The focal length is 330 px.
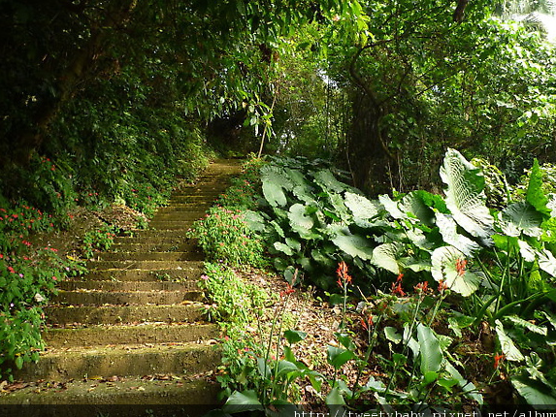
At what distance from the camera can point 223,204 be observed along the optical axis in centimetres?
581

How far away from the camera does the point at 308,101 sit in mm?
11653

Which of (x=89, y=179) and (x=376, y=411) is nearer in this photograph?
(x=376, y=411)

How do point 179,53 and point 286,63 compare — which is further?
point 286,63

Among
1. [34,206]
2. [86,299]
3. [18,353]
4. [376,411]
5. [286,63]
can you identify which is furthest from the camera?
[286,63]

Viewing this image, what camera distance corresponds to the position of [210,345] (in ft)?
8.56

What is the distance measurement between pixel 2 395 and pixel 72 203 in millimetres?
2758

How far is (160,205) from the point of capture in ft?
20.8

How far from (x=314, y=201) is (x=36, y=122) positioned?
3.81 meters

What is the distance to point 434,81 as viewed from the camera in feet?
20.4

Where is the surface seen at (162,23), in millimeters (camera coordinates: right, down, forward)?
(-1026, -1641, 2918)

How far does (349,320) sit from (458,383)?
1.15 metres

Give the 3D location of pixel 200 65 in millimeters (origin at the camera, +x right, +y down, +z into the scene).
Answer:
(-743, -1368, 3147)

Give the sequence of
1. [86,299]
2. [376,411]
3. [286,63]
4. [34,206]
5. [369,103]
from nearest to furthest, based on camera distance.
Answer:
[376,411], [86,299], [34,206], [369,103], [286,63]

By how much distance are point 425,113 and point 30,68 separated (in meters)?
6.33

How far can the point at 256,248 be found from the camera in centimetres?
438

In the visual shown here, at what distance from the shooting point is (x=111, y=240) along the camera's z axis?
4.55 meters

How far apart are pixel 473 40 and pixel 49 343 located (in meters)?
6.62

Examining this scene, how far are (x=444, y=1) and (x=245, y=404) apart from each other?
5794 millimetres

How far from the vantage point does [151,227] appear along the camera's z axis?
5.36 meters

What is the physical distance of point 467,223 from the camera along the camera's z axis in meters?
2.96

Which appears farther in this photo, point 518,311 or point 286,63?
point 286,63

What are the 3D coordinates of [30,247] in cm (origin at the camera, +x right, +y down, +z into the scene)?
(-267, 42, 351)
